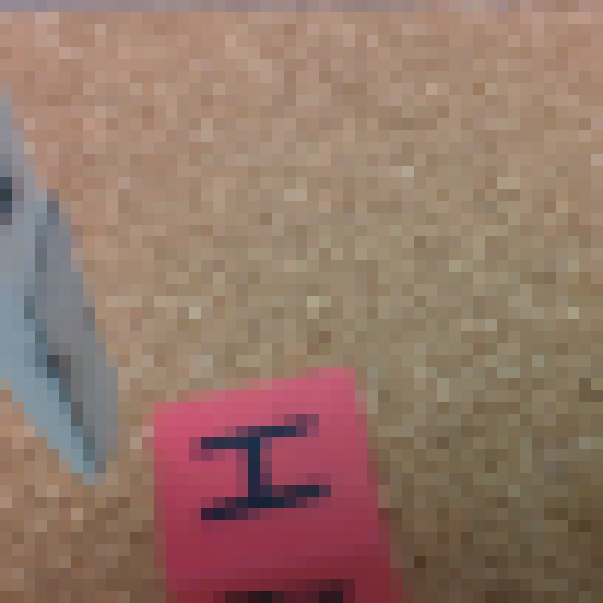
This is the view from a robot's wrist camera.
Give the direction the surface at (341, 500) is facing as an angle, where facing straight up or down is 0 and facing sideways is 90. Around 4°.
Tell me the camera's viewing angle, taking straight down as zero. Around 38°.
